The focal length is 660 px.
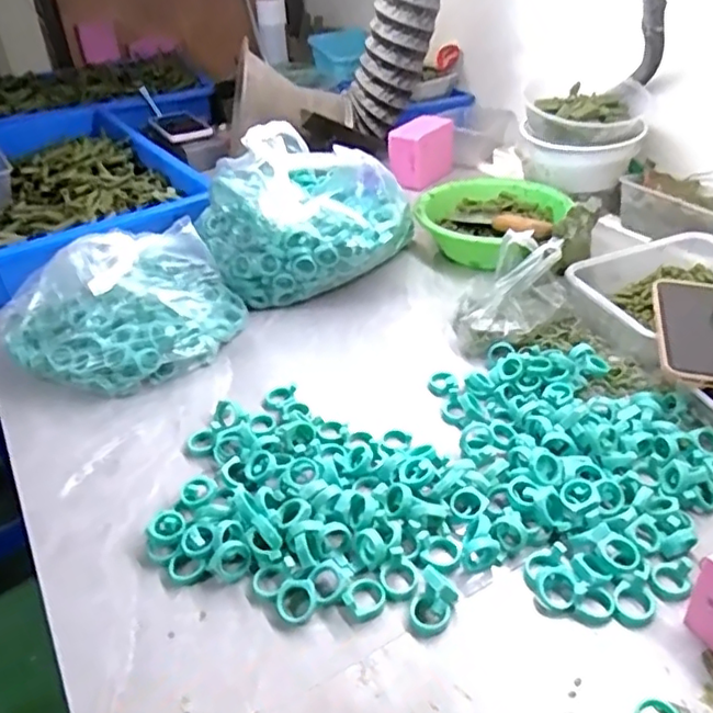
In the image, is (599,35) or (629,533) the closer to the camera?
(629,533)

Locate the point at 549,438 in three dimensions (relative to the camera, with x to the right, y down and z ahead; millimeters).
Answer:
(165, 70, 569)

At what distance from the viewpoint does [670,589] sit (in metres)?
0.47

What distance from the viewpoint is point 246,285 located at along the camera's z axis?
2.568ft

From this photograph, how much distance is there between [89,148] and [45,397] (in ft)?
1.88

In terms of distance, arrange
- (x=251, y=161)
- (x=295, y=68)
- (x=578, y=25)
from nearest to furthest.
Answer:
(x=251, y=161) < (x=578, y=25) < (x=295, y=68)

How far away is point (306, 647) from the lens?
1.462ft

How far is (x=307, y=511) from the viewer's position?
0.51 meters

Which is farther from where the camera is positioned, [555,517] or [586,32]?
[586,32]

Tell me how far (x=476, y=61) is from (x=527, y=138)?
0.43 metres

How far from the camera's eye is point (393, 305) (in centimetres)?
79.8

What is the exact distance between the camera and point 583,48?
1.21m

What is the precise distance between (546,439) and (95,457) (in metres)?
0.40

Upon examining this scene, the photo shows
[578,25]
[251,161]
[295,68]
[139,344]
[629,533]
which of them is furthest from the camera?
[295,68]

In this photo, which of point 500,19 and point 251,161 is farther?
point 500,19

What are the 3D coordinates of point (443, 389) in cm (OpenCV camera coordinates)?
(8.5, 3.3, 65.0)

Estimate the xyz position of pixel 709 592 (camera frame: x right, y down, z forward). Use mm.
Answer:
(225, 151, 424)

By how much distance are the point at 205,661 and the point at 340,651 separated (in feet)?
0.29

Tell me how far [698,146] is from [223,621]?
88.8 cm

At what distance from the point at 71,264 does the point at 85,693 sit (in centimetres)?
43.6

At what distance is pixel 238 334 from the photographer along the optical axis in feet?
2.48

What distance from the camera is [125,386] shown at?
0.67 meters

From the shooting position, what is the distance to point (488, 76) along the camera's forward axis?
1.30m
